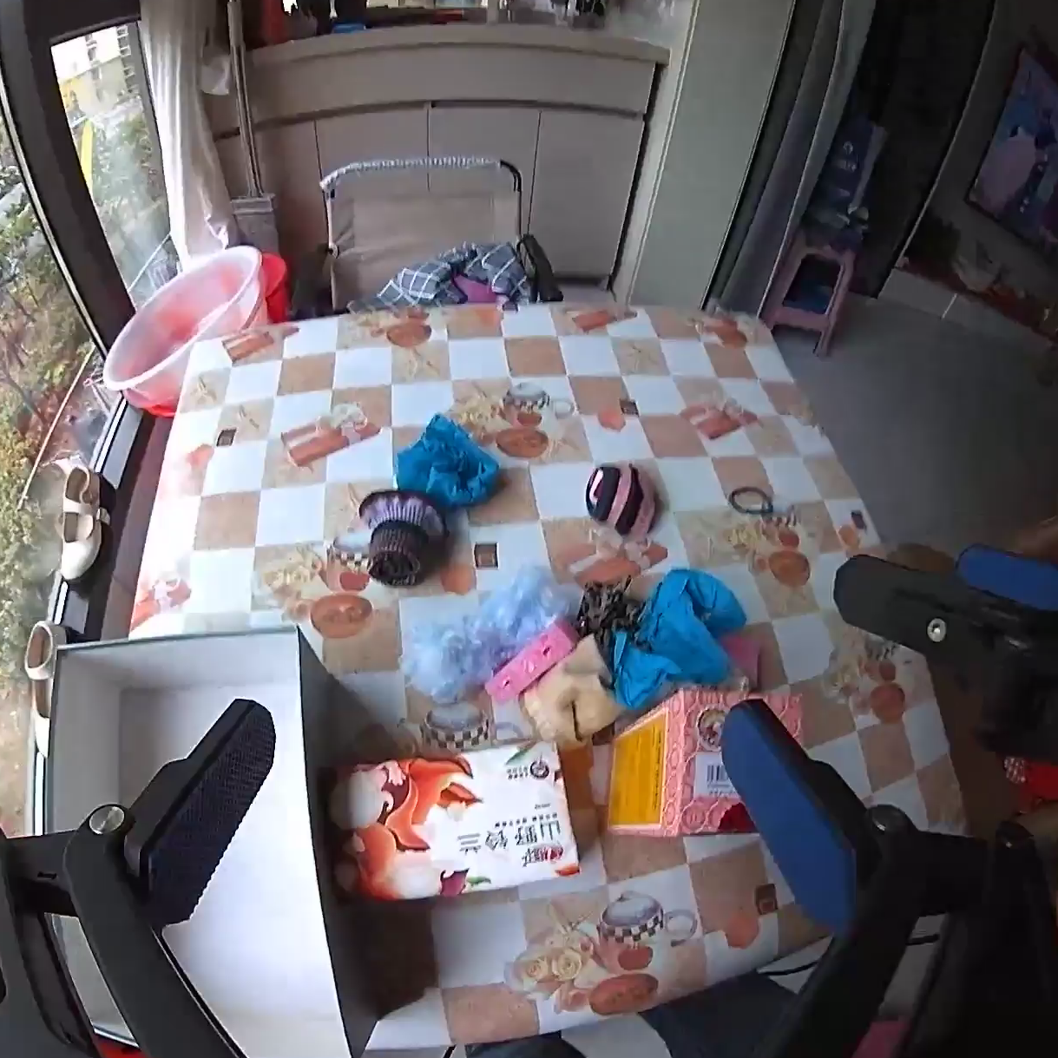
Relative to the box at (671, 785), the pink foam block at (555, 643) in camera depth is farther.
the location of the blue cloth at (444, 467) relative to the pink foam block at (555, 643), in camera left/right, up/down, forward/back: 8 centimeters to the left, 13 centimeters up and 10 centimeters forward
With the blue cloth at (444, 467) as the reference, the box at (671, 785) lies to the right in the picture.
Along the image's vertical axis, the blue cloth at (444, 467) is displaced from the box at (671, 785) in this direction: up.
